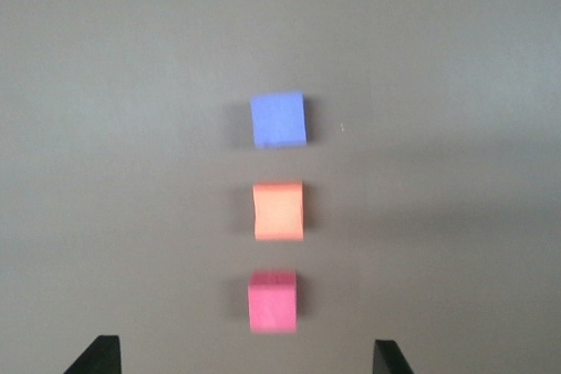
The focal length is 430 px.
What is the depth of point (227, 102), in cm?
56.0
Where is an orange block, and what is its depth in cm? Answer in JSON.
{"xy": [277, 201], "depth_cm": 52.0}
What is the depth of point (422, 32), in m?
0.531
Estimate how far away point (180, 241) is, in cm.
59.8
